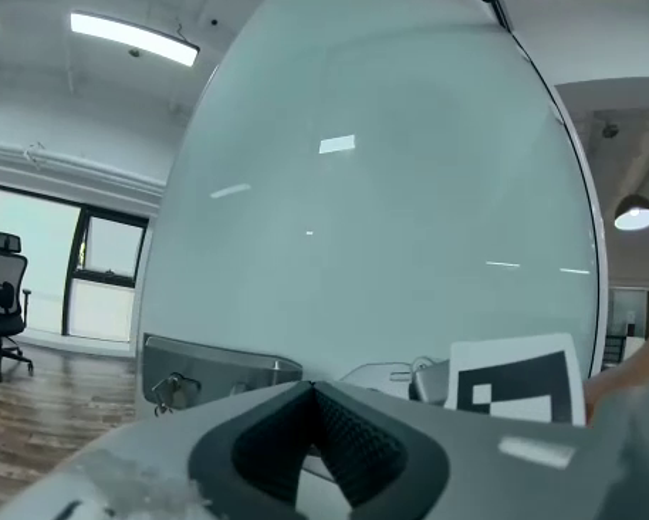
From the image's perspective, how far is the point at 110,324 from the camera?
1.81m

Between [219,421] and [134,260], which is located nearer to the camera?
[219,421]

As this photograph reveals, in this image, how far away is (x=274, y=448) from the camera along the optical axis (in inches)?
2.59

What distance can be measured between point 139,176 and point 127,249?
919 mm

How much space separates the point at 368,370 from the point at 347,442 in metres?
0.09

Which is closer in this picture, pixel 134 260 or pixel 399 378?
pixel 399 378

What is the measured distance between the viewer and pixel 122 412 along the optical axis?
3.101 ft

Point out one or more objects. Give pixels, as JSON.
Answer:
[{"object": "door", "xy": [382, 188]}]

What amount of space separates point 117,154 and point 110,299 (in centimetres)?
178.2

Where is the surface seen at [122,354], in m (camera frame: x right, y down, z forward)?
(-2.305, 1.085, 1.718)

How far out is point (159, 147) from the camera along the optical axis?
6.871 ft

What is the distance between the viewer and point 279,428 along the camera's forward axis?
6.9 cm

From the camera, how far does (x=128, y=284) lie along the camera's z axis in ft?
6.65

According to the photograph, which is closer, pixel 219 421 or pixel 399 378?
pixel 219 421

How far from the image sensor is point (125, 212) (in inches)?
77.25

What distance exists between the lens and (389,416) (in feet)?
0.21

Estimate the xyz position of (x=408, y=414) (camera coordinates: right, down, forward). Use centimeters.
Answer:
(3.2, 5.7, 6.7)

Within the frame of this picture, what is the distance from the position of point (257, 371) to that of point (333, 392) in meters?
0.12
